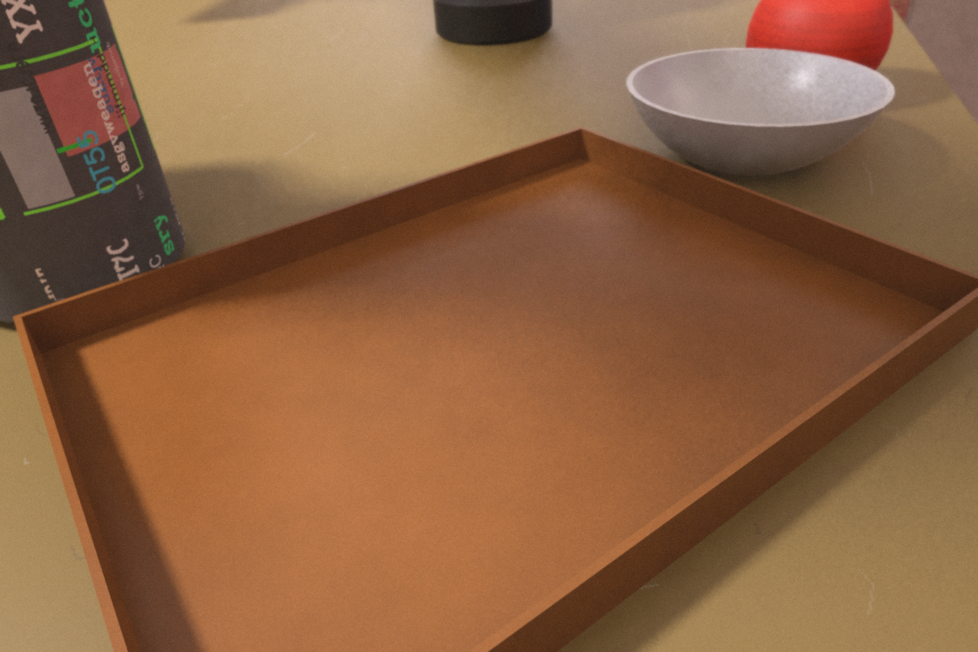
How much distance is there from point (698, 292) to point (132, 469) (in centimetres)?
19.9

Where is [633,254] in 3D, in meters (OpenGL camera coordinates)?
(0.059, 0.029, -0.289)

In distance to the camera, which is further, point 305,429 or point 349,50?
point 349,50

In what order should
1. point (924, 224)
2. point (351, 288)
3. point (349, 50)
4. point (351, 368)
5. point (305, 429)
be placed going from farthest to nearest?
point (349, 50) → point (924, 224) → point (351, 288) → point (351, 368) → point (305, 429)

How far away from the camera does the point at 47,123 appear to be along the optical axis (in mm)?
237

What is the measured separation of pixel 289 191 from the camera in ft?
1.200

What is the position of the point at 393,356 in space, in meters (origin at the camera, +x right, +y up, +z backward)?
(-0.033, -0.011, -0.242)

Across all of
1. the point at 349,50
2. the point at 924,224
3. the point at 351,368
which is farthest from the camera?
the point at 349,50

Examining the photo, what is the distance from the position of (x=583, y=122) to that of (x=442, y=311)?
213 millimetres

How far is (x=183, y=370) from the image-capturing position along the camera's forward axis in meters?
0.242

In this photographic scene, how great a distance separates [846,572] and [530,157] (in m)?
0.241

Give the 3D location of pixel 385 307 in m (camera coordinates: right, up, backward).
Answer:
(-0.039, 0.007, -0.267)

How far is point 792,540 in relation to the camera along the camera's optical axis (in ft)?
0.580

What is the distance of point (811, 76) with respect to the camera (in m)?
0.384

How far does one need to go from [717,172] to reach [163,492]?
0.288 m

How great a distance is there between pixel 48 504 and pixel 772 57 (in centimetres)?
39.8

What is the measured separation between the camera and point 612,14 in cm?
64.7

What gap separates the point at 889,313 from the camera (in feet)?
0.808

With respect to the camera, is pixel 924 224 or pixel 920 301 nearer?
pixel 920 301

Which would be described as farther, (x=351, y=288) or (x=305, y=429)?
(x=351, y=288)

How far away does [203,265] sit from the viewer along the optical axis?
0.905 feet

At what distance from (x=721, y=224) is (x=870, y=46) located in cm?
17.3

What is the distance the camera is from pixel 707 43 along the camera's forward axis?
0.550 metres
